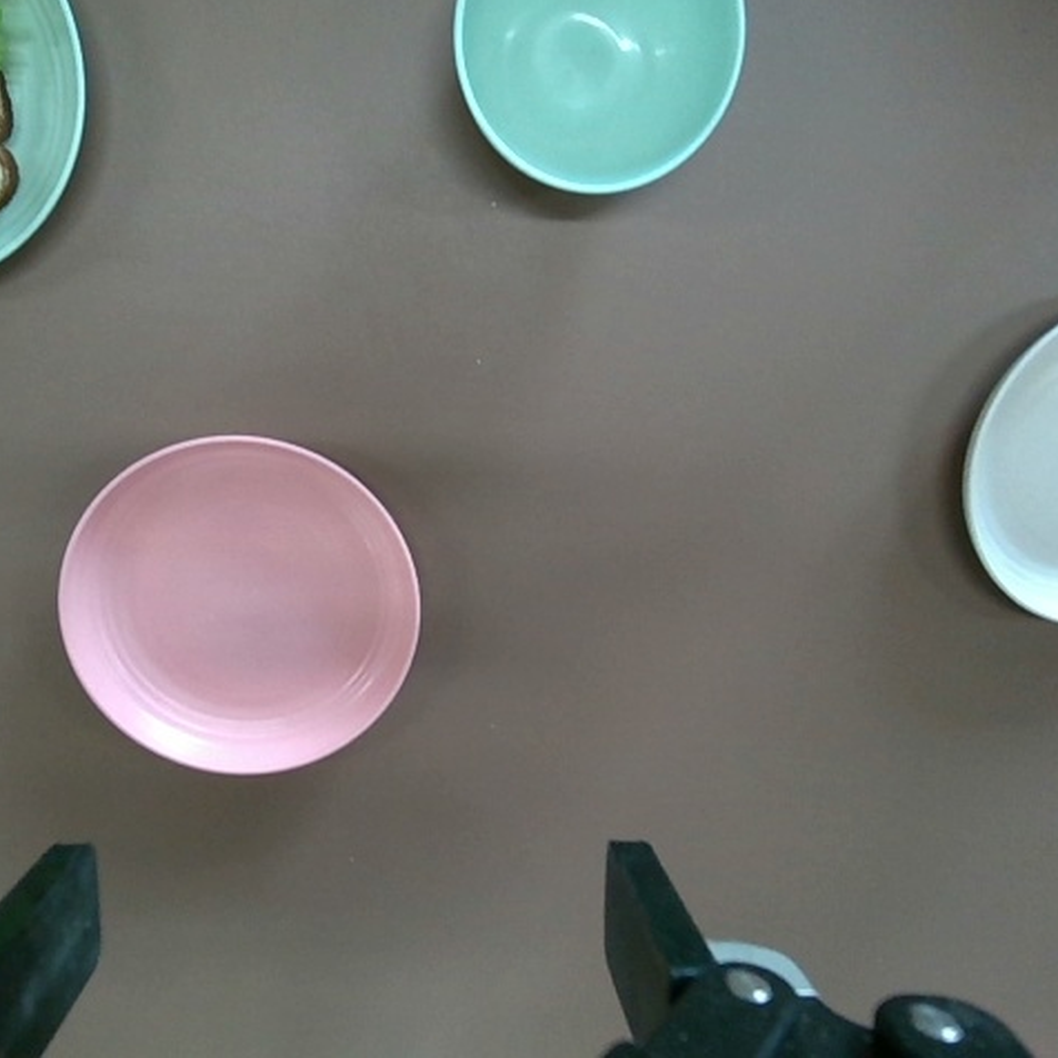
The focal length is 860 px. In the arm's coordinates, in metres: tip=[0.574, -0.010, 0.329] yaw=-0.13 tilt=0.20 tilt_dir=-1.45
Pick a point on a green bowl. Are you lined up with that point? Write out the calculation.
Green bowl: pixel (596, 90)
Where the gripper would land: (359, 490)
Gap right in the picture ≈ 0.125 m
Gap up in the picture ≈ 0.198 m
Picture right, in the arm's axes = (cos(yaw), sin(yaw)) = (cos(-0.13), sin(-0.13)) = (0.992, -0.130)
Picture up, in the arm's axes = (-sin(yaw), cos(yaw)) = (0.130, 0.992)
Move = gap right × picture right + gap up × picture up = 0.125 × (0.992, -0.130) + 0.198 × (0.130, 0.992) = (0.150, 0.180) m
New position = tip + move = (0.574, -0.010) + (0.150, 0.180) = (0.724, 0.170) m
Distance to move = √(0.150² + 0.180²) = 0.234 m
Lined up (within 0.02 m)? 0.234 ≥ 0.02, so no
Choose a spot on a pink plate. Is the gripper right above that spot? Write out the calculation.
Pink plate: pixel (241, 607)
Where the gripper would land: (359, 490)
Gap right in the picture ≈ -0.071 m
Gap up in the picture ≈ -0.073 m
Picture right, in the arm's axes = (cos(yaw), sin(yaw)) = (cos(-0.13), sin(-0.13)) = (0.992, -0.130)
Picture up, in the arm's axes = (-sin(yaw), cos(yaw)) = (0.130, 0.992)
Move = gap right × picture right + gap up × picture up = -0.071 × (0.992, -0.130) + (-0.073) × (0.130, 0.992) = (-0.080, -0.063) m
New position = tip + move = (0.574, -0.010) + (-0.080, -0.063) = (0.494, -0.073) m
Distance to move = √((-0.080)² + (-0.063)²) = 0.102 m
Lined up (within 0.02 m)? 0.102 ≥ 0.02, so no
